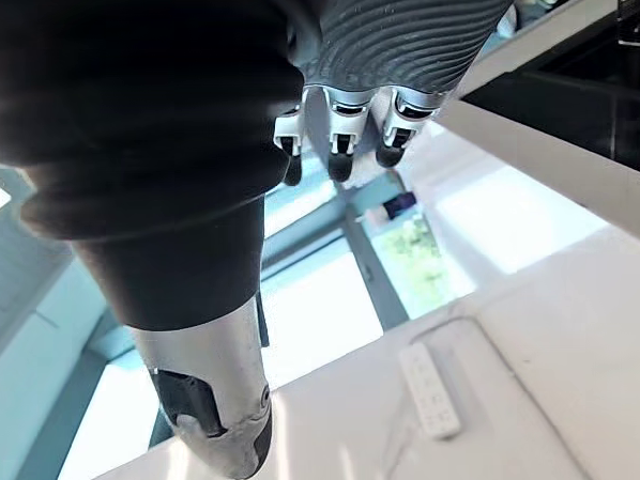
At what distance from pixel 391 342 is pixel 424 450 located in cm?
24.2

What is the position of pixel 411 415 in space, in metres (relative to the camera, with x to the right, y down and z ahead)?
(0.189, 0.365, 0.669)

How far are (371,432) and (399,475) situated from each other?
9.2 centimetres

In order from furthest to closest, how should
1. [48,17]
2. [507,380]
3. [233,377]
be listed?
[507,380] > [233,377] > [48,17]

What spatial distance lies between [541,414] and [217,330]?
27.85 inches

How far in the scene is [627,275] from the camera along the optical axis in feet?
0.67

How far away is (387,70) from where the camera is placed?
95 millimetres

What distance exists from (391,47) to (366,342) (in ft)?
2.75

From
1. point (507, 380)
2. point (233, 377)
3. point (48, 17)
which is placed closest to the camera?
point (48, 17)

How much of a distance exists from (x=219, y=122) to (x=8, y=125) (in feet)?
0.10

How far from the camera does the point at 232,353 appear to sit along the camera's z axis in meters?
0.07

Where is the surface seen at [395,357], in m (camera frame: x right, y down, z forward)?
(0.179, 0.281, 0.770)

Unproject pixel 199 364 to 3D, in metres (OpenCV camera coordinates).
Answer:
(-0.024, 0.025, 0.063)

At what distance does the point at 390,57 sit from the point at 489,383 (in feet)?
2.34

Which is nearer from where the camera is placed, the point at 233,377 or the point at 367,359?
the point at 233,377

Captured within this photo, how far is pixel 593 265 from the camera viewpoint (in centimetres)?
22.7

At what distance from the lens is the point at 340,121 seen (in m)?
0.15

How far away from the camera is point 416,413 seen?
0.67 metres

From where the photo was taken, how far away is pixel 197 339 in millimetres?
61

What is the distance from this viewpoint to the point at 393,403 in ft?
2.30

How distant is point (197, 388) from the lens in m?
0.07

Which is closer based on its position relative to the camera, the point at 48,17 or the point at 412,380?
the point at 48,17

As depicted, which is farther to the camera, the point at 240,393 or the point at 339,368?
the point at 339,368
